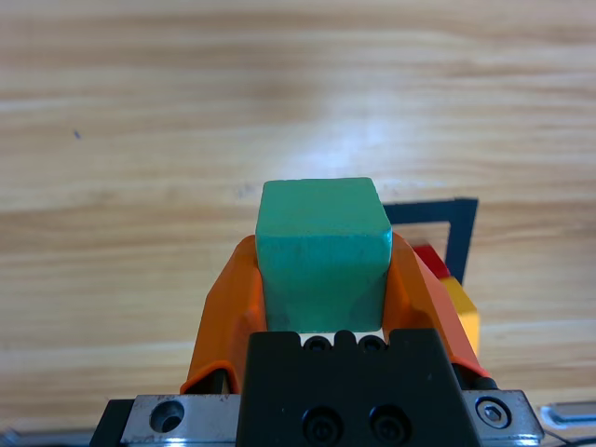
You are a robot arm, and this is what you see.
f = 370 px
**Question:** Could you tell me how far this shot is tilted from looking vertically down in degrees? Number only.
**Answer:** 26

